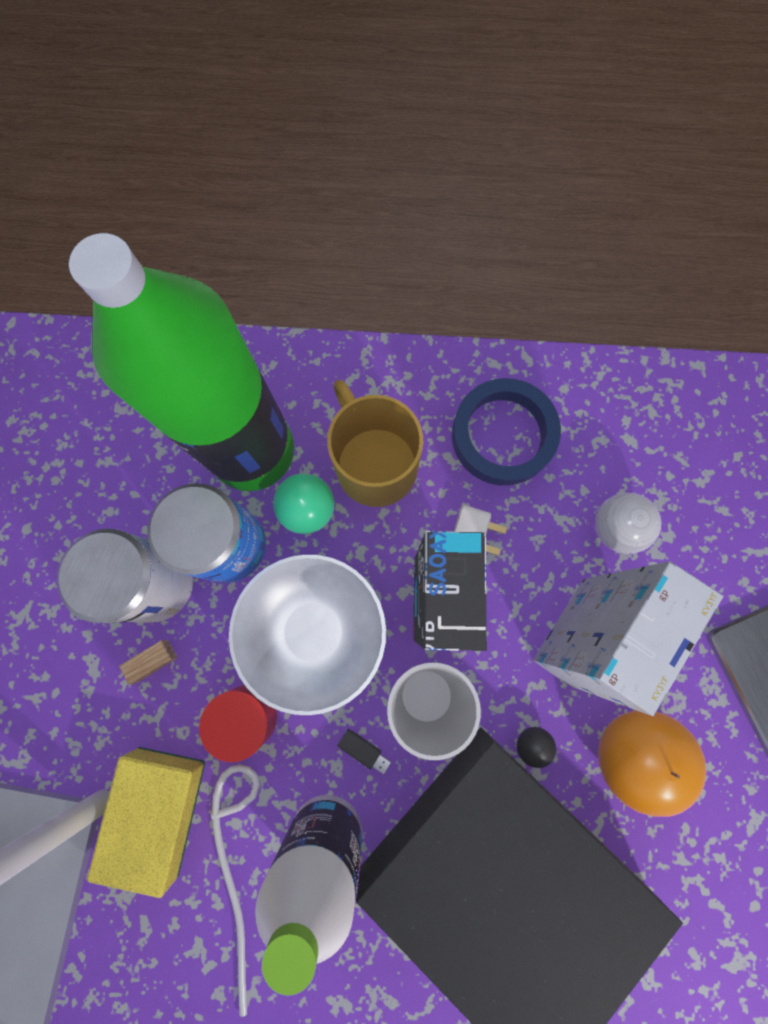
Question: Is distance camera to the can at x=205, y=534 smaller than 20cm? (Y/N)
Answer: N

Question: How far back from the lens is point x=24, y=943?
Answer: 49.3cm.

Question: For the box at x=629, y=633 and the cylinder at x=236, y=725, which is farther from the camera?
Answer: The cylinder is the more distant one.

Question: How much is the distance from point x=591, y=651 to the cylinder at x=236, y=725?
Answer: roughly 29.6cm

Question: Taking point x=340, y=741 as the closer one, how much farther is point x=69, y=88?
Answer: Estimated 112.6cm.

